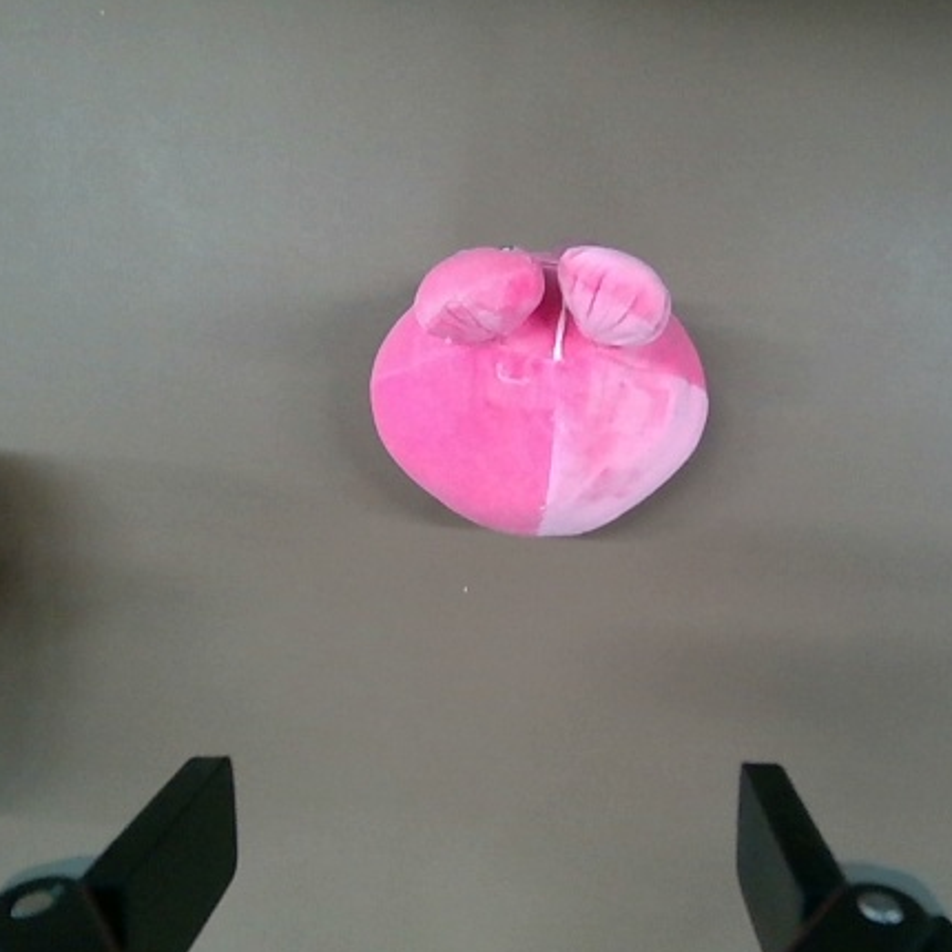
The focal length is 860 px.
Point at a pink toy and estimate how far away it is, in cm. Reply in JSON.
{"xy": [539, 397], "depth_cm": 41.0}
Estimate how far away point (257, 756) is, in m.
0.586
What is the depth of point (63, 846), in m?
0.595
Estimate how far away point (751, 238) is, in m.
0.537
